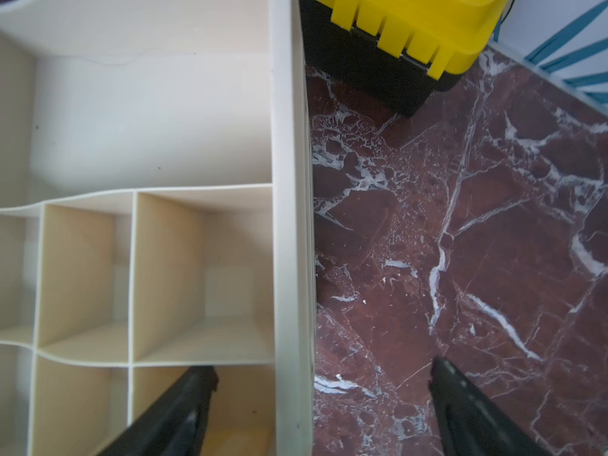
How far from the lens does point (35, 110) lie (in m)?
0.151

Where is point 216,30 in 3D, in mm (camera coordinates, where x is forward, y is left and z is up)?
(133, 44, 94)

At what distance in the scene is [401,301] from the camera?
355 millimetres

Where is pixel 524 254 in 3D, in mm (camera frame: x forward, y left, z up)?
(348, -317, -35)

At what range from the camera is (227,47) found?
0.142m

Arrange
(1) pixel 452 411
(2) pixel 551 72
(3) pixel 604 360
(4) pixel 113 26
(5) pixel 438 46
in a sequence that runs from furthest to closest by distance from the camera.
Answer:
(2) pixel 551 72, (3) pixel 604 360, (5) pixel 438 46, (4) pixel 113 26, (1) pixel 452 411

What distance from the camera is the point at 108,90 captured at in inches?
5.85

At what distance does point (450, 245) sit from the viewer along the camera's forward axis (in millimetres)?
355

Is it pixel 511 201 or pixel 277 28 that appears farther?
pixel 511 201

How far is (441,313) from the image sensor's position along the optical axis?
0.350m

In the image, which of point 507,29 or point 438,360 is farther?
point 507,29

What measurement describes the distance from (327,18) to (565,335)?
19.31 inches

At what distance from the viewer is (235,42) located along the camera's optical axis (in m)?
0.139

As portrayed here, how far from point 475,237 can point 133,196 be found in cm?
40.3

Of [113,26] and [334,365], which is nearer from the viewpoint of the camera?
[113,26]

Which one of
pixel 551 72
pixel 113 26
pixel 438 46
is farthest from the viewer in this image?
pixel 551 72

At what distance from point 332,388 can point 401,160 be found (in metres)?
0.316

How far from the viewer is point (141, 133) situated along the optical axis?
0.146 meters

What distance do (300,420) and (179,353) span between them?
0.154 ft

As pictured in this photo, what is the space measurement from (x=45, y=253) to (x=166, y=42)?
110 mm

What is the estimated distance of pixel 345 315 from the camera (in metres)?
0.359

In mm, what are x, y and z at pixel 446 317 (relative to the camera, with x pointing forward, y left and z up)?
(349, -202, -117)

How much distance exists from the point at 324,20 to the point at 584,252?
1.497ft
